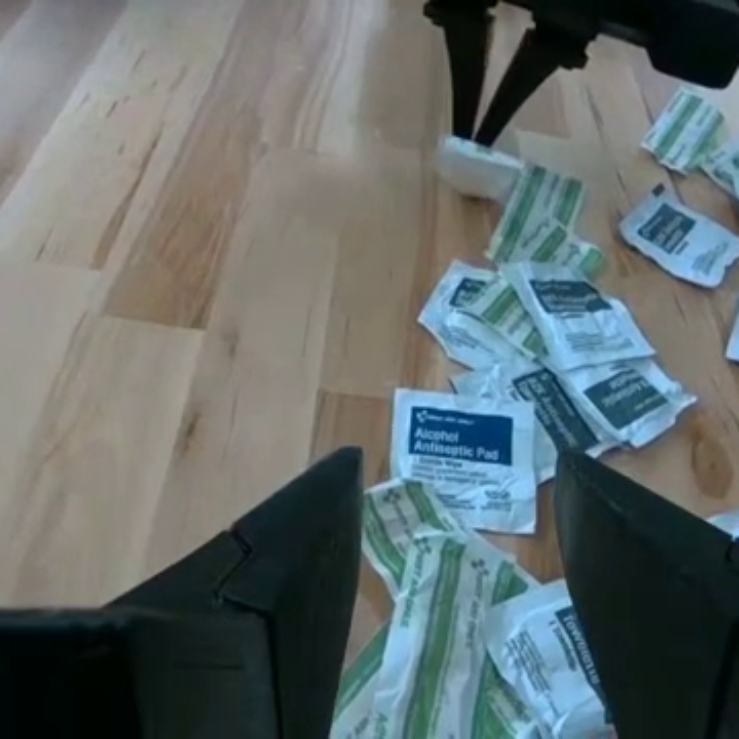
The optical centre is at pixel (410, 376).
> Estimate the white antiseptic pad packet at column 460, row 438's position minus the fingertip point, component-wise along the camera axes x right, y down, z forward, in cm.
(0.9, 0.4, 12.9)
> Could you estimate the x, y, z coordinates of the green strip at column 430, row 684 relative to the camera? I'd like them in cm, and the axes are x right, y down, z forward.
(0.6, 8.6, 18.3)
